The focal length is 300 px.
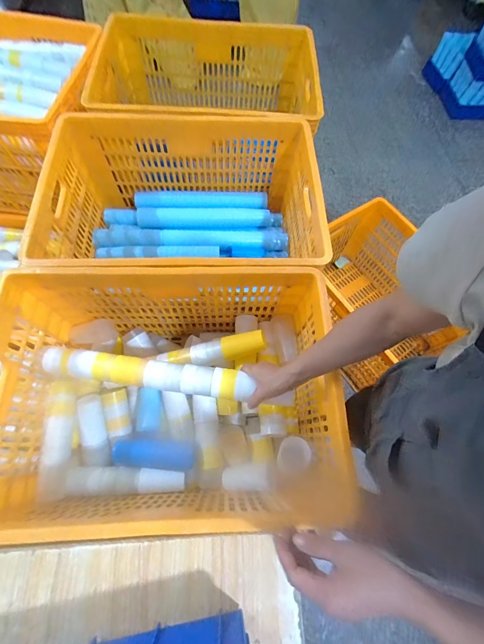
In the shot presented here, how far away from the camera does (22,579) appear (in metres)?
0.426

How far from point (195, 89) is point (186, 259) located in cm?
89.8

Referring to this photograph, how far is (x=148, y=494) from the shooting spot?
2.296 ft

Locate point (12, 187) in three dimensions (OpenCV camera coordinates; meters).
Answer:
(-0.787, -0.466, 1.025)

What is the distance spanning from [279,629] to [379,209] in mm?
1287

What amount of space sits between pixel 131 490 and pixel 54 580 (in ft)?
0.886

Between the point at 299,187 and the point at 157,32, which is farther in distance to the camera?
the point at 157,32

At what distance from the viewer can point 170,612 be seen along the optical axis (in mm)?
414

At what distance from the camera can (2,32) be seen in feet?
3.339

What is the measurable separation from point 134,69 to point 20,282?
3.094 feet

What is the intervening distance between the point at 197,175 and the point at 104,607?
1002 millimetres

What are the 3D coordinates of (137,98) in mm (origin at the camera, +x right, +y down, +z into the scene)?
(-403, -869, 1144)

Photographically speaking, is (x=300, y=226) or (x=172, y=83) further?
(x=172, y=83)

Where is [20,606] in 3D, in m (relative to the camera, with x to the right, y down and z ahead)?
(-0.298, 0.384, 0.417)

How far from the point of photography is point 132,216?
3.243ft

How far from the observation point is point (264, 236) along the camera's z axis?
0.957 metres

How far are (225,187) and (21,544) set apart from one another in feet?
3.202

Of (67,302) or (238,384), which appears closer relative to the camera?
(238,384)

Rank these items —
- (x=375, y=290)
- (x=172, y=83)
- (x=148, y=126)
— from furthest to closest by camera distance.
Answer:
(x=375, y=290) → (x=172, y=83) → (x=148, y=126)

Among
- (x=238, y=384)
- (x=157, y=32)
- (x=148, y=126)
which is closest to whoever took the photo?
(x=238, y=384)

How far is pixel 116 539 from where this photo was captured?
443 millimetres

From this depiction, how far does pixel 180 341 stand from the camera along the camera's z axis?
94.9cm

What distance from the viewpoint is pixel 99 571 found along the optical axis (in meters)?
0.432
